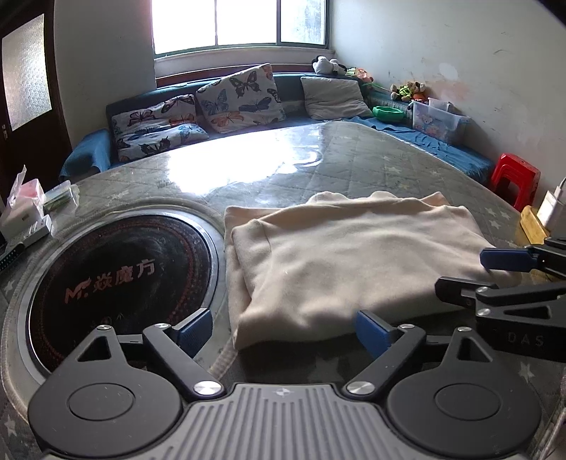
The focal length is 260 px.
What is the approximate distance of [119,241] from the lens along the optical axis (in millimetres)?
279

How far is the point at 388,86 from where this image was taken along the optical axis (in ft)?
7.038

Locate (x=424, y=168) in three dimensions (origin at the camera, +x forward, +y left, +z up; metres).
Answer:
(0.437, -0.270, 0.154)

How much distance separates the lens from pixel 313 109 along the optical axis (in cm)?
200.3

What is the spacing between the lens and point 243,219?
10.76 inches

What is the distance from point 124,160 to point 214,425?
1.736 meters

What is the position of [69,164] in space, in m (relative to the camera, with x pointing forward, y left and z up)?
(0.967, 1.113, 0.439)

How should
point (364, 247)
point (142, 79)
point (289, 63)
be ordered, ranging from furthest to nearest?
point (289, 63) → point (142, 79) → point (364, 247)

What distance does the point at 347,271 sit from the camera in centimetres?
19.8

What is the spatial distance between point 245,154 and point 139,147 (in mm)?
1321

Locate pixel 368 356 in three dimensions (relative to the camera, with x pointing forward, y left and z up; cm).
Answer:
(17.2, -6.1, -7.8)

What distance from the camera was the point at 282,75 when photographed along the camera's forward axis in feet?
6.135

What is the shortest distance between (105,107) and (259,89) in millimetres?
1228

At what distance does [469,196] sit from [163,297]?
1.558 ft

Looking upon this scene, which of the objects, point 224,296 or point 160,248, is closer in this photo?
point 224,296

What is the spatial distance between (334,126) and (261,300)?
59.4 centimetres

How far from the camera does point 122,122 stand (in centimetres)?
144.0

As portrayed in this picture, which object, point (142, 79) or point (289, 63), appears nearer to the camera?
point (142, 79)

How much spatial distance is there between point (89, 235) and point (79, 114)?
1980 mm

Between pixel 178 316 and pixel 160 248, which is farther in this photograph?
pixel 160 248

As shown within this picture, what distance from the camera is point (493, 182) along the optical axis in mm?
1296

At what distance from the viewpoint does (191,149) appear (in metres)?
0.501

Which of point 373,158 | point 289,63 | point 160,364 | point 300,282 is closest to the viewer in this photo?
point 160,364
